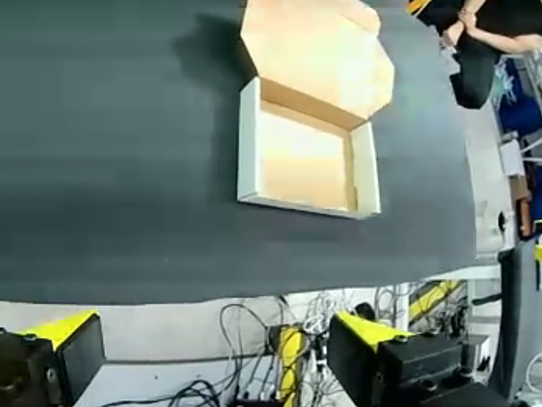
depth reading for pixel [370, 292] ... 1558 mm
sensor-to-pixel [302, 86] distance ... 396 mm
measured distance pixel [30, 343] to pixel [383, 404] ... 94 mm
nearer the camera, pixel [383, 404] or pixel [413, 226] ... pixel [383, 404]
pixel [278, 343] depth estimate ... 1177 mm
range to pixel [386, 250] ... 502 mm
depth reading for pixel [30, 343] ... 63 mm
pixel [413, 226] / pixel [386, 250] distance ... 94 mm
